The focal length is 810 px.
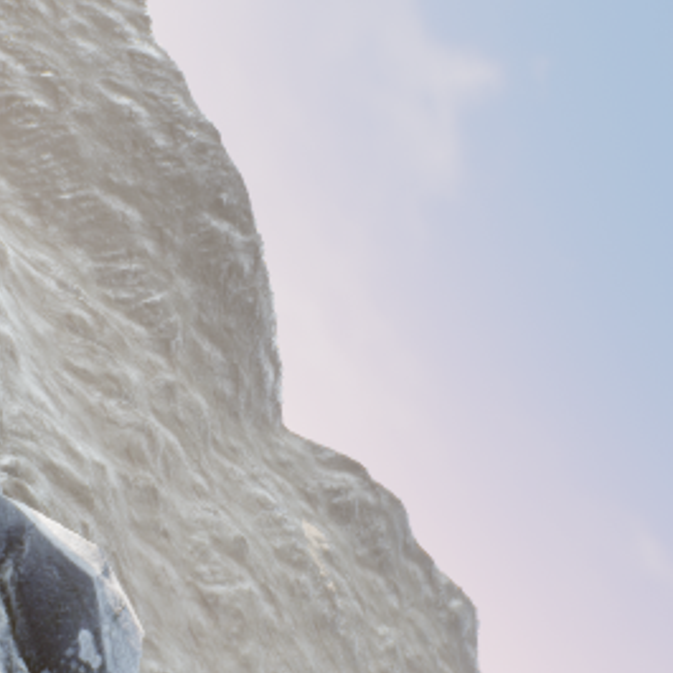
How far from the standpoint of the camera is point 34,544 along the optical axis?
682 inches

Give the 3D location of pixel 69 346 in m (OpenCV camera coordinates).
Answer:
(-20.41, 0.77, 58.69)

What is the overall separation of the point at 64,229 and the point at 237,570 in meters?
35.6

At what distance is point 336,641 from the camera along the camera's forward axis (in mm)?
78099

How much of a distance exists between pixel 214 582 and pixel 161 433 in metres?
14.0

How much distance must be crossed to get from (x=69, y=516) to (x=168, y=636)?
11.5 meters

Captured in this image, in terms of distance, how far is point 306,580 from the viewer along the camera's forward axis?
78.0 m

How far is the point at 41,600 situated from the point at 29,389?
3018cm

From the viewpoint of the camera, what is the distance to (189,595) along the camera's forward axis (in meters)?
53.4

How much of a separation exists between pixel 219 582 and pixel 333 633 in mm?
23385

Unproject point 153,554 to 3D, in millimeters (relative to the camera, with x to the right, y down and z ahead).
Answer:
(-12158, 14152, 50965)

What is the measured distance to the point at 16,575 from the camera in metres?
16.9

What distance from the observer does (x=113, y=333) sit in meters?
68.2

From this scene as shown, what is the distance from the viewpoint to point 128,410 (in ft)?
197

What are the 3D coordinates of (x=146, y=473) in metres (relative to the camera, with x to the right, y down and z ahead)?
(-14.14, 9.93, 57.00)

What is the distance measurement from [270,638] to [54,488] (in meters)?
30.0

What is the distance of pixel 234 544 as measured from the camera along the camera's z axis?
66119 millimetres

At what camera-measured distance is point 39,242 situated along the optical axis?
69.7 m
